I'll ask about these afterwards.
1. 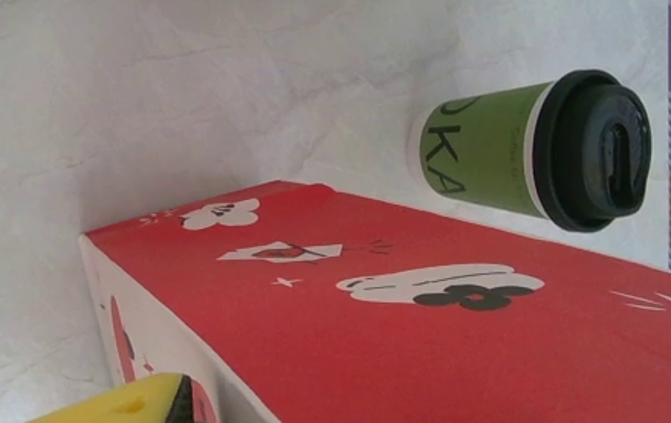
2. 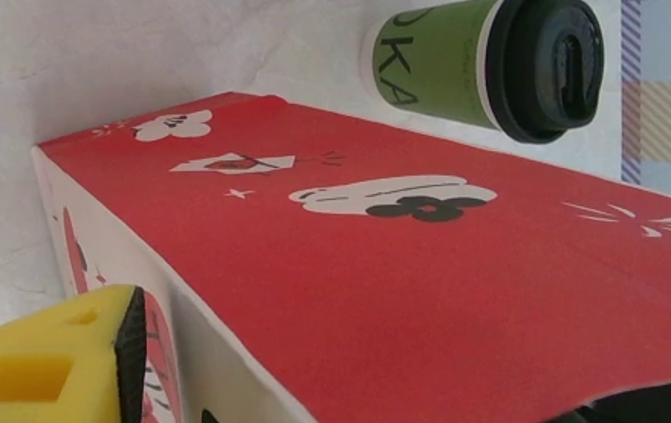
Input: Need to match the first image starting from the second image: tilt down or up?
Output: up
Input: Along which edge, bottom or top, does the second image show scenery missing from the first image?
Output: bottom
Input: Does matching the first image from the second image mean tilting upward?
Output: yes
